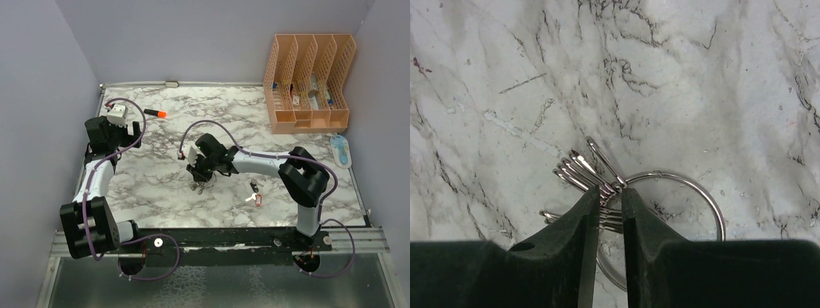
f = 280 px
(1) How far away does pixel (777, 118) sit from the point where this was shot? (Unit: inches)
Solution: 6.1 inches
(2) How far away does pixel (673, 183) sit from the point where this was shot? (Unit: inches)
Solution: 6.6 inches
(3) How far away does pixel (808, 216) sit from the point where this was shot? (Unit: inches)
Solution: 6.3 inches
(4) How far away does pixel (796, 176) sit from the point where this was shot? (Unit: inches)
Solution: 6.2 inches
